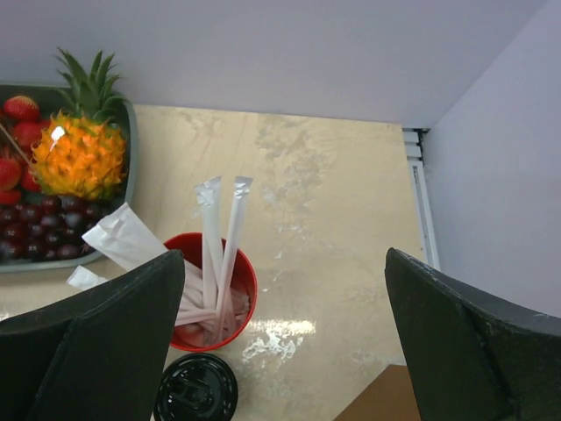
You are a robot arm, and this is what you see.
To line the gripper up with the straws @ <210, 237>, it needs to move 6.7 cm to the left.
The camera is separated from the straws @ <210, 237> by 30.8 cm.
